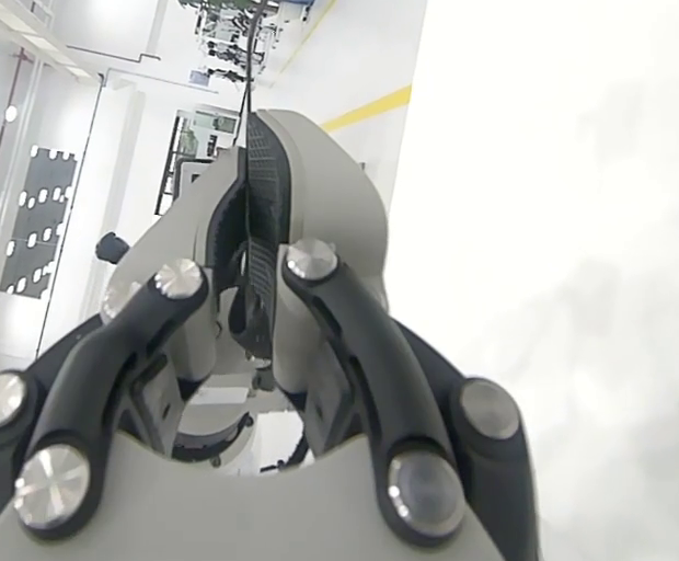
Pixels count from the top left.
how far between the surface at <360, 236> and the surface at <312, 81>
I get 4.53 meters.
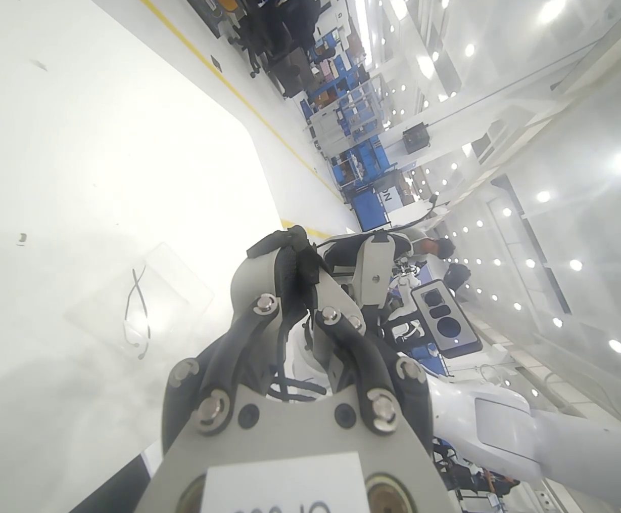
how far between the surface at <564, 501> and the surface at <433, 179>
I get 6.76 meters.
